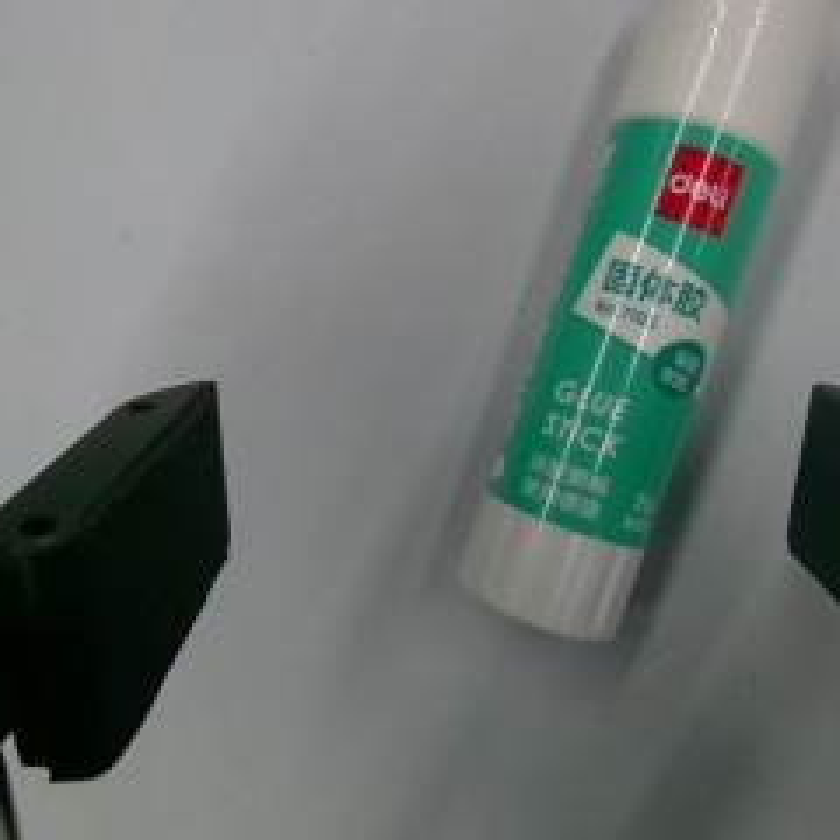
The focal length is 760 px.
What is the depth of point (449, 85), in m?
0.134
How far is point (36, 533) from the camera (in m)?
0.067
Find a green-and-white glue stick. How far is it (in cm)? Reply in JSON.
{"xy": [722, 71], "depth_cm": 10.0}
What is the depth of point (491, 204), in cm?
13.2
